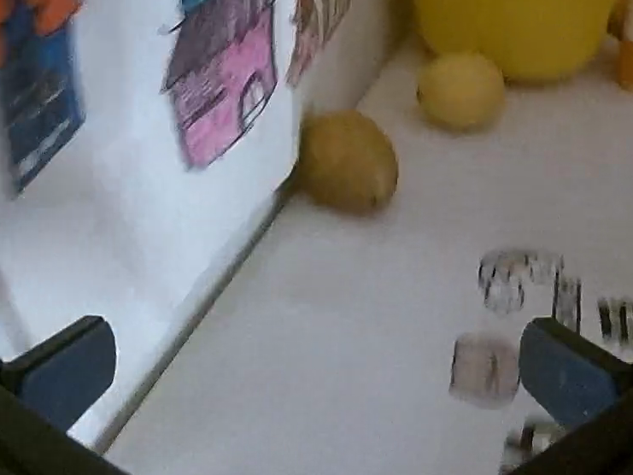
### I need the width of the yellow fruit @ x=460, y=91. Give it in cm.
I'd estimate 6.4 cm.

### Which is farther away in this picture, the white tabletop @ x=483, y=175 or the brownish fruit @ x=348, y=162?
Looks like the white tabletop.

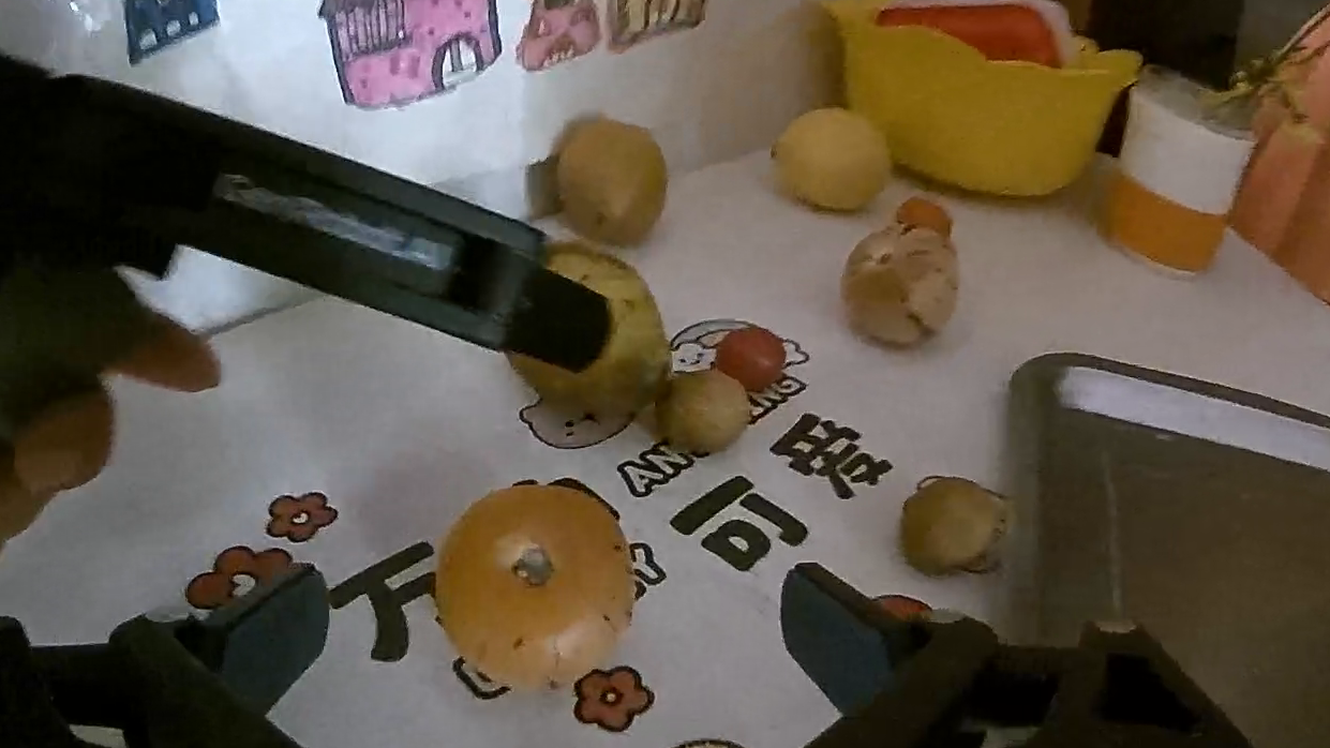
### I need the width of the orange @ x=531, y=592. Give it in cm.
I'd estimate 4.6 cm.

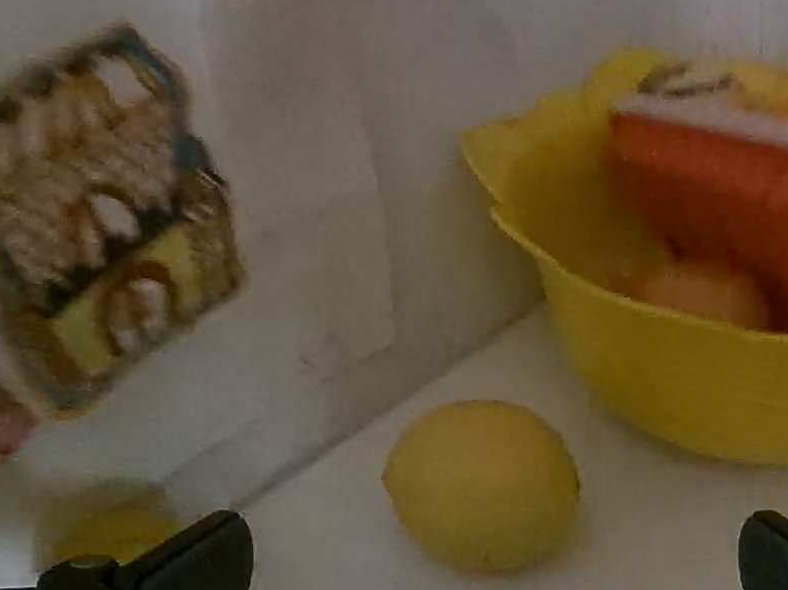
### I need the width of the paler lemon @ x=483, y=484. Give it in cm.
I'd estimate 5.9 cm.

